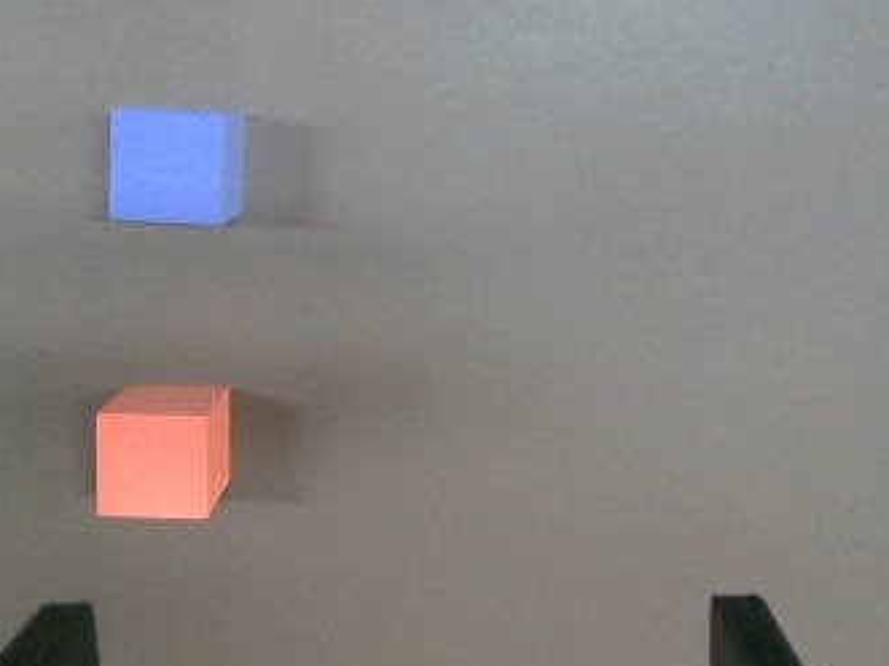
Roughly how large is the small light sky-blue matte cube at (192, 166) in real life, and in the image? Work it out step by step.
Real span ≈ 7.0 cm
Edge pixels: (112, 164), (244, 168)
Span in the image = √((244 − 112)² + (168 − 164)²) = 132 px
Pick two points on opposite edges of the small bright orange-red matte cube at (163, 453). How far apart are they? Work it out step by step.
Real span ≈ 7.4 cm
Edge pixels: (163, 388), (163, 516)
Span in the image = 516 − 388 = 128 px
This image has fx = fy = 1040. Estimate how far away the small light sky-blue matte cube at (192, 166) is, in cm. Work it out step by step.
Distance from the camera = focal length × real span / span in the image = 1040 × 7.0 / 132 = 55.2 cm
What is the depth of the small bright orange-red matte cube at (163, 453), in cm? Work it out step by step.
Distance from the camera = focal length × real span / span in the image = 1040 × 7.4 / 128 = 60.1 cm
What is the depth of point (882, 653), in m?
0.666
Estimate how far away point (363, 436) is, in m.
0.641
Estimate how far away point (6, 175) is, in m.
0.614
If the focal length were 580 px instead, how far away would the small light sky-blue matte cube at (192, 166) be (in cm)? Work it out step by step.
Distance from the camera = focal length × real span / span in the image = 580 × 7.0 / 132 = 30.8 cm
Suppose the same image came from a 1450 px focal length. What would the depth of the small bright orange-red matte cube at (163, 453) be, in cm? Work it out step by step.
Distance from the camera = focal length × real span / span in the image = 1450 × 7.4 / 128 = 83.8 cm
